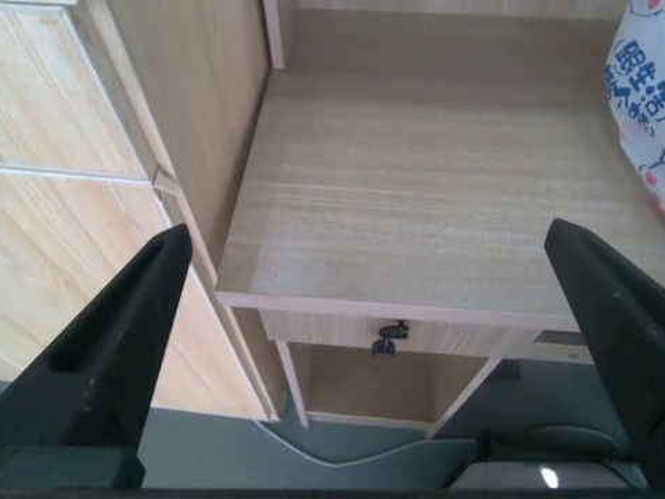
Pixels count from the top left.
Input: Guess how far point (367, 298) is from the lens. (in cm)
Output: Somewhere near 36.5 centimeters.
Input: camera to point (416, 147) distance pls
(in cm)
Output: Point (416, 147) sits about 46.1 centimeters away.
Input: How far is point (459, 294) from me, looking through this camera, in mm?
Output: It's 368 millimeters away.
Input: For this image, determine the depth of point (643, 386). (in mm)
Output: The depth is 91 millimeters.
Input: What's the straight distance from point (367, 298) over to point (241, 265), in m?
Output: 0.109 meters or so.
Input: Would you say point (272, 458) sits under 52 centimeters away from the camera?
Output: No
